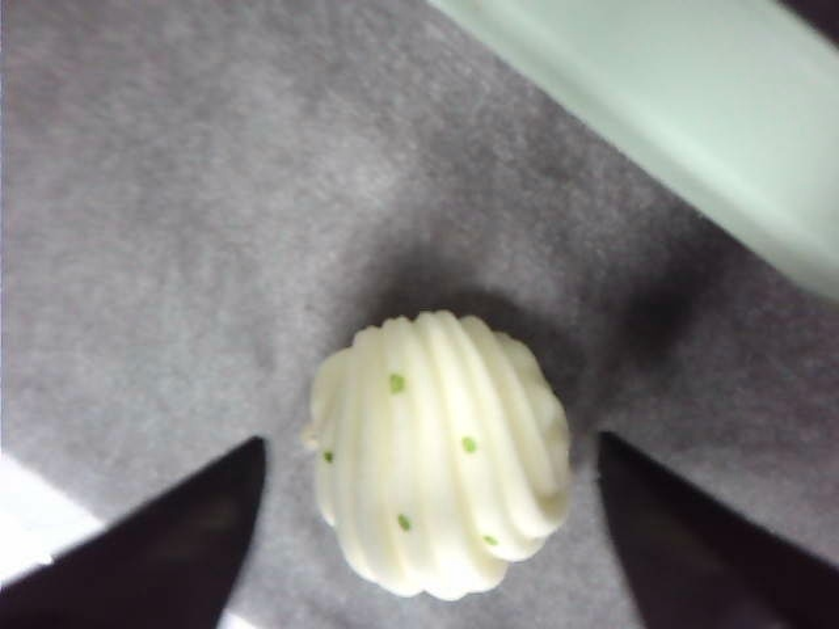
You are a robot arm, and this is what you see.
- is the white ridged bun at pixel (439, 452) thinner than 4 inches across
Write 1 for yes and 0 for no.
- 1
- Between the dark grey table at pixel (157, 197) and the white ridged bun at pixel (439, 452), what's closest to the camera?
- The white ridged bun
